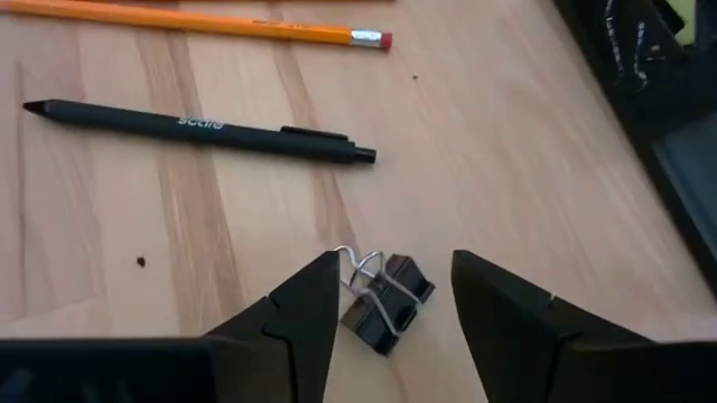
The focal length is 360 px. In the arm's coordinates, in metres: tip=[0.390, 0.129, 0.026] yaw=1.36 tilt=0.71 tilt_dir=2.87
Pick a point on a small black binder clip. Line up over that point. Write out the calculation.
Small black binder clip: at (383, 301)
Going straight down, the gripper lands at: (386, 275)
Offset right in the picture: about 0.000 m
Offset up in the picture: about -0.008 m
Picture right, in the arm's axes = (cos(yaw), sin(yaw)) = (cos(1.36), sin(1.36)) = (0.209, 0.978)
Picture up, in the arm's axes = (-sin(yaw), cos(yaw)) = (-0.978, 0.209)
Move = offset right * picture right + offset up * picture up = 0.000 * (0.209, 0.978) + (-0.008) * (-0.978, 0.209) = (0.008, -0.002) m
New position = tip + move = (0.390, 0.129) + (0.008, -0.002) = (0.398, 0.127) m
Length of the move = sqrt(0.008^2 + (-0.002)^2) = 0.008 m
Lined up already (within 0.02 m)? 0.008 < 0.02, so yes
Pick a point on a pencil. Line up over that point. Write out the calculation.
Pencil: at (203, 21)
Going straight down, the gripper lands at: (386, 275)
Offset right in the picture: about -0.083 m
Offset up in the picture: about 0.120 m
Picture right, in the arm's axes = (cos(yaw), sin(yaw)) = (cos(1.36), sin(1.36)) = (0.209, 0.978)
Picture up, in the arm's axes = (-sin(yaw), cos(yaw)) = (-0.978, 0.209)
Move = offset right * picture right + offset up * picture up = -0.083 * (0.209, 0.978) + 0.120 * (-0.978, 0.209) = (-0.135, -0.056) m
New position = tip + move = (0.390, 0.129) + (-0.135, -0.056) = (0.255, 0.073) m
Length of the move = sqrt((-0.135)^2 + (-0.056)^2) = 0.146 m
Lined up already (within 0.02 m)? 0.146 >= 0.02, so no
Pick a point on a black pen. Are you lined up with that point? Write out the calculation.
Black pen: at (196, 129)
Going straight down, the gripper lands at: (386, 275)
Offset right in the picture: about -0.076 m
Offset up in the picture: about 0.060 m
Picture right, in the arm's axes = (cos(yaw), sin(yaw)) = (cos(1.36), sin(1.36)) = (0.209, 0.978)
Picture up, in the arm's axes = (-sin(yaw), cos(yaw)) = (-0.978, 0.209)
Move = offset right * picture right + offset up * picture up = -0.076 * (0.209, 0.978) + 0.060 * (-0.978, 0.209) = (-0.075, -0.062) m
New position = tip + move = (0.390, 0.129) + (-0.075, -0.062) = (0.315, 0.067) m
Length of the move = sqrt((-0.075)^2 + (-0.062)^2) = 0.097 m
Lined up (within 0.02 m)? 0.097 >= 0.02, so no
